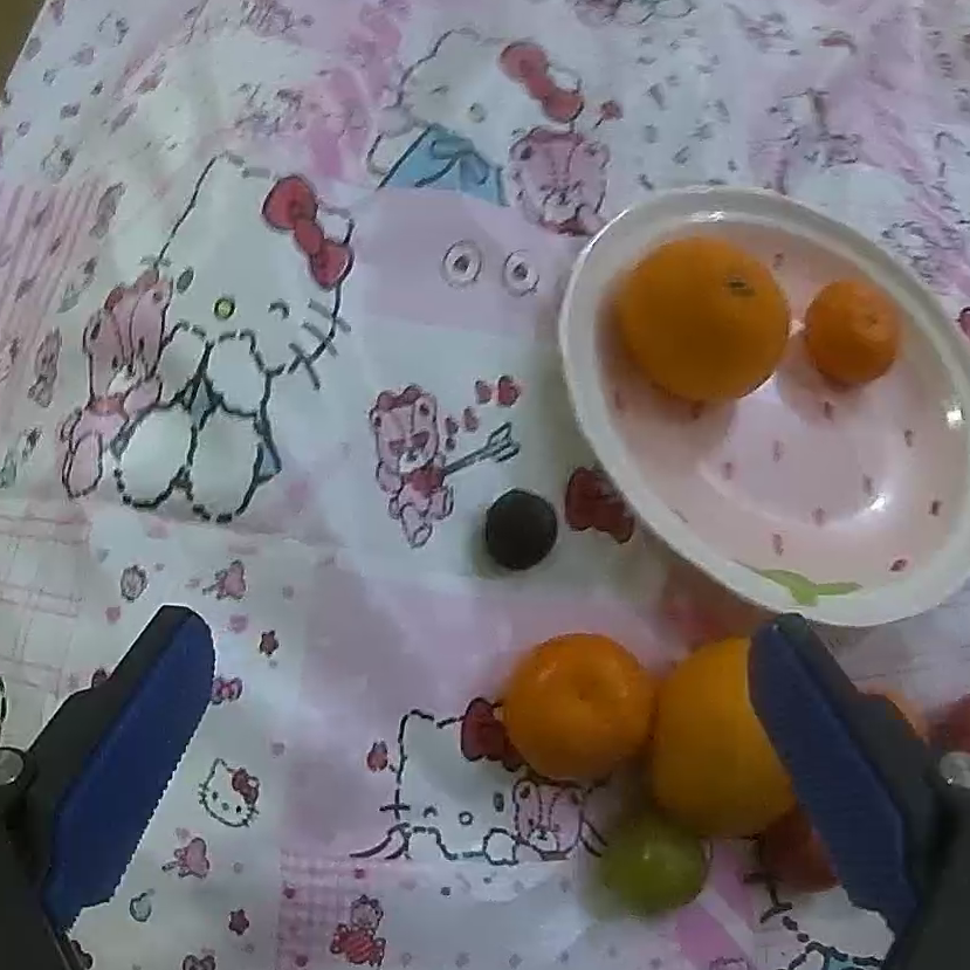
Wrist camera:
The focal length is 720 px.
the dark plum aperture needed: 23 millimetres
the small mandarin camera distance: 266 millimetres
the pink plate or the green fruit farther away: The pink plate
